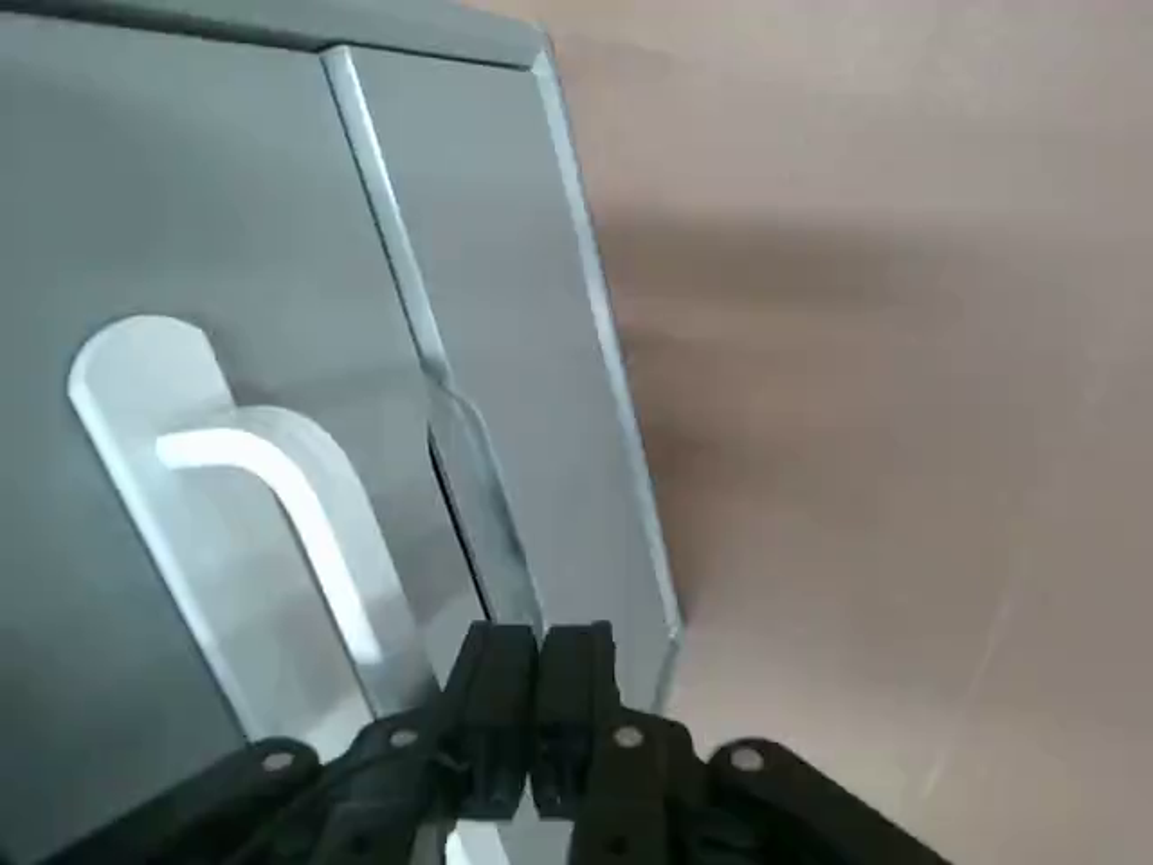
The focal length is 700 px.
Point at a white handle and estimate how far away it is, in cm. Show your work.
Pixel: (166, 424)
Endpoints: (160, 572), (353, 471)
Apparent size = √((353 − 160)² + (572 − 471)²) = 218 px
Physical size ≈ 3.9 cm
Depth = focal length × physical size / apparent size = 700 × 3.9 / 218 = 12.5 cm
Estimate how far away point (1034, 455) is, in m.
0.330
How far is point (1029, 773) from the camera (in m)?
0.400
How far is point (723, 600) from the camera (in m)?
0.415
